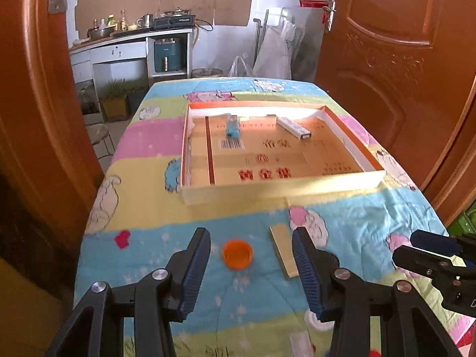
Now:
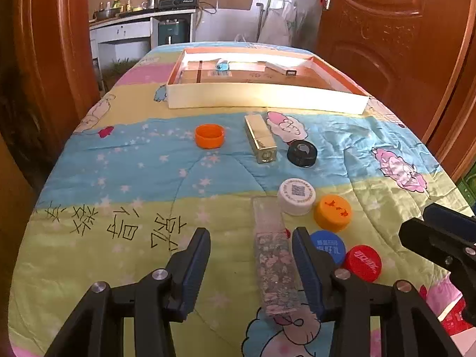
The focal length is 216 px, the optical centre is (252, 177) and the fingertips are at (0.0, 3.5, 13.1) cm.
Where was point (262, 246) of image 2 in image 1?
out of view
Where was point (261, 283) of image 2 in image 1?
out of view
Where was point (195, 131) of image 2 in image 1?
[223, 254]
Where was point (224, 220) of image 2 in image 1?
[263, 345]
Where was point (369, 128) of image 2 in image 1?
[383, 207]
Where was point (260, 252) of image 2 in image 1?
out of view
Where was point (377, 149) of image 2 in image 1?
[391, 235]
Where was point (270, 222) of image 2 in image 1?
[301, 346]
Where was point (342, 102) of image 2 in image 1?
[360, 181]
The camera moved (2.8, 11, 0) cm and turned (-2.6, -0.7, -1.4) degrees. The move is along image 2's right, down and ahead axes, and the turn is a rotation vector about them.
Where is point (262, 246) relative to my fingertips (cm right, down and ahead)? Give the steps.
Same point in image 1: out of view, so can't triangulate
Estimated depth ≈ 12.6 cm
Right of the camera ≈ 0.6 cm
Down from the camera ≈ 4.2 cm
Offset = (right, down, depth) - fingertips = (0.6, 4.2, 12.6) - (0.0, 3.5, 13.1) = (0.6, 0.7, -0.5) cm
Between the fingers? yes
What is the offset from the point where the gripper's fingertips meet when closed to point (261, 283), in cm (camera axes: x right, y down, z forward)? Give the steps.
Same point in image 1: out of view, so can't triangulate
Estimated depth ≈ 11.1 cm
Right of the camera ≈ 0.5 cm
Down from the camera ≈ 6.0 cm
Offset = (right, down, depth) - fingertips = (0.5, 6.0, 11.1) - (0.0, 3.5, 13.1) = (0.5, 2.5, -2.0) cm
Between the fingers? no
